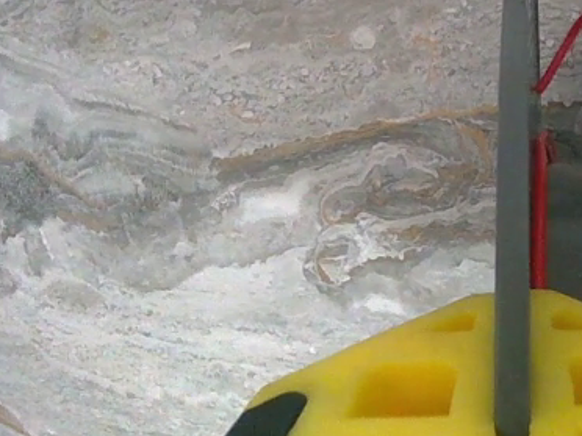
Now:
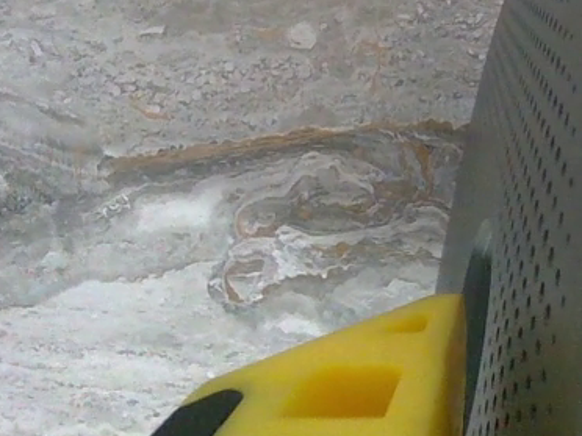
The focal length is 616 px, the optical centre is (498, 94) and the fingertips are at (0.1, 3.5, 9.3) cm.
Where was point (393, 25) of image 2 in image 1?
[441, 20]
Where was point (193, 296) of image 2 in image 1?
[292, 278]
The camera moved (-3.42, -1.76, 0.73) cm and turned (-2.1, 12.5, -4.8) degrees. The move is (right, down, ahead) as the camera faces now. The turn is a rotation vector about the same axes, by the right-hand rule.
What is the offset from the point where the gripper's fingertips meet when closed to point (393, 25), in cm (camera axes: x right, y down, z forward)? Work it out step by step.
Match in image 1: (441, 20)
Lens distortion: small
With the camera's turn undone = (441, 20) rotated by (2.1, -12.5, 4.8) degrees = (308, -17)
Parallax in x = 308 - 393 = -85 px
Pixels from centre = 308 - 498 = -190 px
Depth = (focal length * move right - pixels from centre * move ahead) / parallax = (616 * (-3.42) - (-190) * 0.73) / (-85) = (-2106.72 - (-138.7)) / (-85) = -1968.02 / (-85) = 23.2 cm
Right of the camera = (x - centre x) * depth / focal length = (393 - 498) * 23.2 / 616 = -4.0 cm
Down from the camera = (y - centre y) * depth / focal length = (25 - 94) * 23.2 / 616 = -2.6 cm
From the fingertips = (right, down, depth) - fingertips = (-4.0, -2.6, 23.2) - (0.1, 3.5, 9.3) = (-4.1, -6.1, 13.9) cm
Between the fingers? no
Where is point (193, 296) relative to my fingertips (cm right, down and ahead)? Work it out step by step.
Match in image 1: (292, 278)
Lens distortion: small
With the camera's turn undone = (292, 278) rotated by (2.1, -12.5, 4.8) degrees = (115, 247)
Parallax in x = 115 - 193 = -78 px
Pixels from centre = 115 - 498 = -383 px
Depth = (focal length * move right - pixels from centre * move ahead) / parallax = (616 * (-3.42) - (-383) * 0.73) / (-78) = (-2106.72 - (-279.59)) / (-78) = -1827.13 / (-78) = 23.4 cm
Right of the camera ≈ -11.7 cm
Down from the camera ≈ 7.8 cm
From the fingertips = (right, down, depth) - fingertips = (-11.7, 7.8, 23.4) - (0.1, 3.5, 9.3) = (-11.8, 4.3, 14.1) cm
Between the fingers? no
